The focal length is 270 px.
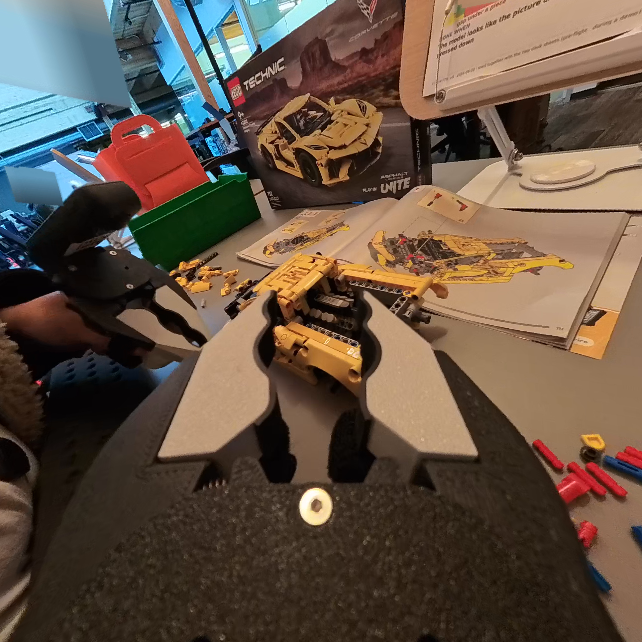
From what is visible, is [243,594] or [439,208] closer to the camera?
[243,594]

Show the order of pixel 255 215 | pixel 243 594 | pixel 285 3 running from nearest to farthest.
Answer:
pixel 243 594, pixel 255 215, pixel 285 3

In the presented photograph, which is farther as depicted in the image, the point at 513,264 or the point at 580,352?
the point at 513,264

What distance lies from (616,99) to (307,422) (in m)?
3.589

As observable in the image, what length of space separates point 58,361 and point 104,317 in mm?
123

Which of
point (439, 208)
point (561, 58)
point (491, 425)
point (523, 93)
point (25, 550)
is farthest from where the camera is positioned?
point (439, 208)

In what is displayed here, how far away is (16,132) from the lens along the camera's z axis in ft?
14.462

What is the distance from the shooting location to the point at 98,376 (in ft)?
1.065

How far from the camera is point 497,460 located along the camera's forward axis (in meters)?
0.060

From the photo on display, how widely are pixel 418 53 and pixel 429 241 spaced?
0.744 feet

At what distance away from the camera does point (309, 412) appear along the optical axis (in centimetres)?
21.8

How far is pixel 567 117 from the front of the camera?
2.231m

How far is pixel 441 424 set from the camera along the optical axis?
2.70 inches

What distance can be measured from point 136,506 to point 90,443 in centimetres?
26.1

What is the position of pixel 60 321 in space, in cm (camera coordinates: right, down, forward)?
(-24.2, 0.0, 25.0)

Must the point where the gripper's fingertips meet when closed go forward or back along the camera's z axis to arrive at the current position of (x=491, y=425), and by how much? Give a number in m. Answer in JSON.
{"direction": "back", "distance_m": 0.084}

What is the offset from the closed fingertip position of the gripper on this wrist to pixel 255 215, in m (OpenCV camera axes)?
(-0.164, -0.249, 0.524)

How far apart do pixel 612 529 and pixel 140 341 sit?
32.2cm

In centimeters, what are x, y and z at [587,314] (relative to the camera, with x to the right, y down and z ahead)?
(19.7, -0.5, 19.9)

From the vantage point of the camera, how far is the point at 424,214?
0.338 m

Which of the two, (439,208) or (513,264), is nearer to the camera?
(513,264)

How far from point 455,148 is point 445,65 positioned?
239.6 cm

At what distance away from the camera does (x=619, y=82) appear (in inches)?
94.96

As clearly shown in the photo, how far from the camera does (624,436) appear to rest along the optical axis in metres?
0.142

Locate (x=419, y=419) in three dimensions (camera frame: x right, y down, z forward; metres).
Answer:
(0.026, 0.025, 0.070)

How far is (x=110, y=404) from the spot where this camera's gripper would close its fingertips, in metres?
0.268

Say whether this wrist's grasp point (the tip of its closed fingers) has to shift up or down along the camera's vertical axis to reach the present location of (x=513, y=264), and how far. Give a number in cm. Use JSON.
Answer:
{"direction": "up", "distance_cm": 3.9}
